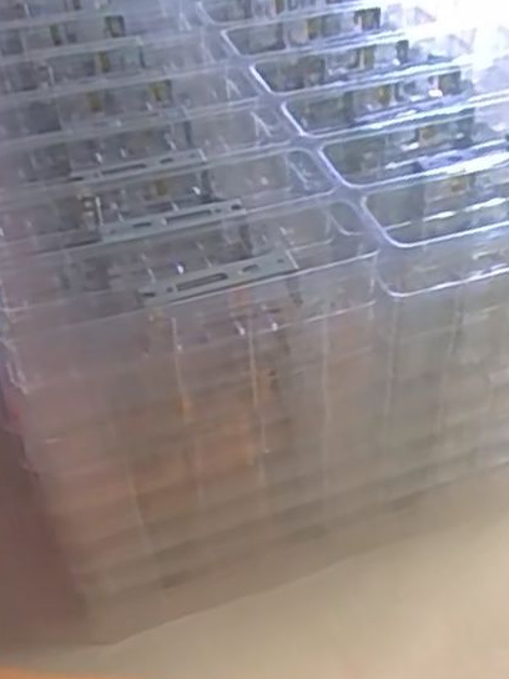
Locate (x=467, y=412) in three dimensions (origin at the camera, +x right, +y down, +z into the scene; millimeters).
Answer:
(121, 42, 452)

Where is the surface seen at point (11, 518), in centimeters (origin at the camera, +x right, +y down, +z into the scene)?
(-14.9, 11.2, 50.1)

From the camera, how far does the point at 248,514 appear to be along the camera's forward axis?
0.426 meters

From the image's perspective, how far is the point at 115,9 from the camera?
59.2cm

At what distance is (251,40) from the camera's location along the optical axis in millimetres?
583

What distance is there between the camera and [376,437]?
421mm

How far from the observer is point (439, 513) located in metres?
0.487

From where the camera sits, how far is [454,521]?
0.484 m

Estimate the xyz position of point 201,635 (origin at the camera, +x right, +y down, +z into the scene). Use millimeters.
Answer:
(-30, 168, 443)

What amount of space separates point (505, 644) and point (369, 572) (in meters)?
0.086

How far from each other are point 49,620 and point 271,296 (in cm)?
23.3

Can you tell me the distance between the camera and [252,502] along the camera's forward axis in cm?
42.4

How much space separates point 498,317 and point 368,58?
220 mm

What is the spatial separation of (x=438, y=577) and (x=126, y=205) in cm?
27.1

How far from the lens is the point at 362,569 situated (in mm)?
466

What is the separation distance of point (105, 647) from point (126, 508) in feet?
0.359

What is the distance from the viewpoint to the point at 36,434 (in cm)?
35.1
